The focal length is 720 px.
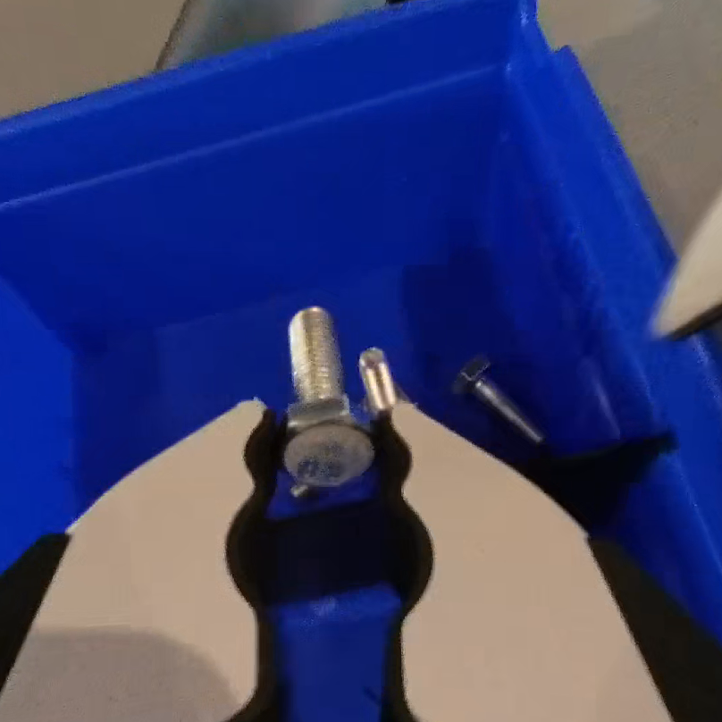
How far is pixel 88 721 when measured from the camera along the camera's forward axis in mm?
64

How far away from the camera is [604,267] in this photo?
0.649 ft

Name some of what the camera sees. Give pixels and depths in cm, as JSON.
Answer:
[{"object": "blue plastic bin", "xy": [212, 201], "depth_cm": 26.7}, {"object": "silver hex-head steel bolt", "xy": [316, 396], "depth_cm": 12.6}]

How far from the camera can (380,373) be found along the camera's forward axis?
247 mm

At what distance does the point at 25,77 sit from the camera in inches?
16.51

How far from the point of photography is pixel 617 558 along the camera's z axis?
9.0cm
